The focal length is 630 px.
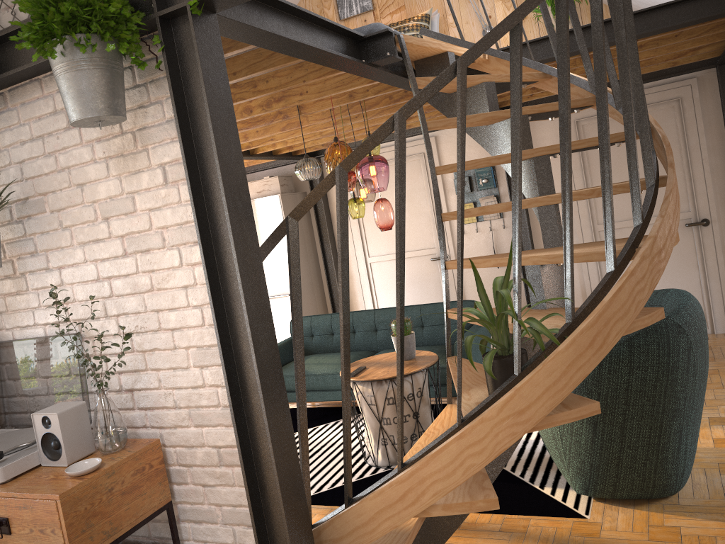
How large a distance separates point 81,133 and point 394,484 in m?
1.66

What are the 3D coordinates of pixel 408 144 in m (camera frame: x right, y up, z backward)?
(0.50, 1.08, -6.72)

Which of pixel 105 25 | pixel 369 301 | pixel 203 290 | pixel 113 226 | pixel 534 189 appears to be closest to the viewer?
pixel 105 25

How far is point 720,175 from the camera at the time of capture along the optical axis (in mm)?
5566

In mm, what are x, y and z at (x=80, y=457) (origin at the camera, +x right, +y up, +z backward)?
(-975, -732, -2167)

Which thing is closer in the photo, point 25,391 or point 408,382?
point 25,391

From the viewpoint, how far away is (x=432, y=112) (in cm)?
566

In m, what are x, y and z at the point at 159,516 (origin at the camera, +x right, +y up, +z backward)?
(-0.76, -1.02, -2.35)

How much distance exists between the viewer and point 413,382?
3.93 m

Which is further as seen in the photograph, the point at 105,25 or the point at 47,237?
the point at 47,237

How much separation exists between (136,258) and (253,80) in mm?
1592

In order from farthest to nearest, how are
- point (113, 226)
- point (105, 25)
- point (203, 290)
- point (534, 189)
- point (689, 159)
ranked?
1. point (689, 159)
2. point (534, 189)
3. point (113, 226)
4. point (203, 290)
5. point (105, 25)

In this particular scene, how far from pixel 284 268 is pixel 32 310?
4.43 metres

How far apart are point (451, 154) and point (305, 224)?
1.85 m

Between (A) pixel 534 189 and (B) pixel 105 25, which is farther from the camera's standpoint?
(A) pixel 534 189

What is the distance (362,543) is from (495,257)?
1310 mm

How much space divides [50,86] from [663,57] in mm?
4380

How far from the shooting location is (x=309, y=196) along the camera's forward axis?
2.11 metres

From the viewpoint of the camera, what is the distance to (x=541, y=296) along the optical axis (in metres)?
2.61

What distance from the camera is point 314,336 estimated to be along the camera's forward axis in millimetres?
5810

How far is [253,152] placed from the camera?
19.8ft

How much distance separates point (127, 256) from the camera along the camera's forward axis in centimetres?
226

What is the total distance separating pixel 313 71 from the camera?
3.34 meters
